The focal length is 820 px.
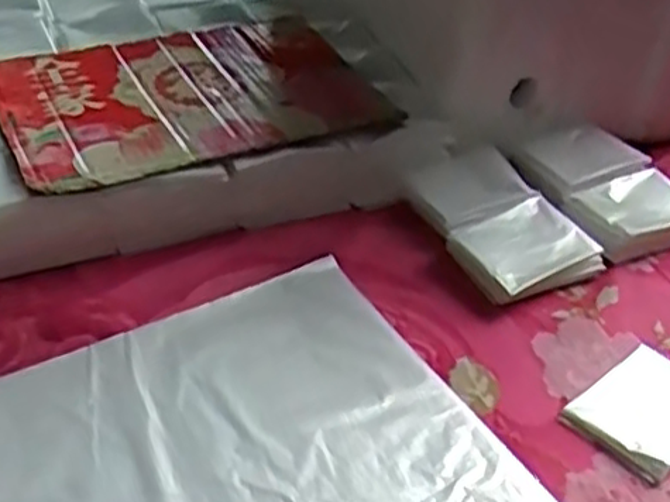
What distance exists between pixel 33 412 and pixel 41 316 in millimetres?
70

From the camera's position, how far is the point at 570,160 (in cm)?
63.0

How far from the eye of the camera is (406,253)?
568 mm

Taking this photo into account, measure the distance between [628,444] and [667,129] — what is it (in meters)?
0.341

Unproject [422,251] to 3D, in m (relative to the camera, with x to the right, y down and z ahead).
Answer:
(0.060, 0.000, 0.568)

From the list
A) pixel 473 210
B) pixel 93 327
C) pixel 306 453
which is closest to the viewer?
pixel 306 453

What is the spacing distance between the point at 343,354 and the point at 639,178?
0.278 metres

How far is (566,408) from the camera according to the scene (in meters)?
0.472

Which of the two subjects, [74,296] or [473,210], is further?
[473,210]

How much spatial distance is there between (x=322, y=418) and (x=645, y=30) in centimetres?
39.1

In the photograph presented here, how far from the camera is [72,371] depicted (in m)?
0.468

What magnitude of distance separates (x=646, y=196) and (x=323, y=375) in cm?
28.4

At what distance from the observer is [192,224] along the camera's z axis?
556mm

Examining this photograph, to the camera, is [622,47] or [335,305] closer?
[335,305]

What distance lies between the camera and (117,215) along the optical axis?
52.5 cm

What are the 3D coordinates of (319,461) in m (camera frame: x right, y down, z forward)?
(-0.008, 0.111, 0.433)

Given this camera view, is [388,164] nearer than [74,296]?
No

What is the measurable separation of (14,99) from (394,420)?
335 millimetres

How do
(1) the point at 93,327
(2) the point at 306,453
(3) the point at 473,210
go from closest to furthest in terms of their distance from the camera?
(2) the point at 306,453
(1) the point at 93,327
(3) the point at 473,210

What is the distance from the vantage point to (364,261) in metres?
0.559

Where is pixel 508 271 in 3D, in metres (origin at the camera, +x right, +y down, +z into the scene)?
(0.111, 0.013, 0.529)

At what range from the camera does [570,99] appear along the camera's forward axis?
638 millimetres

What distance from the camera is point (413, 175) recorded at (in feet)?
1.993
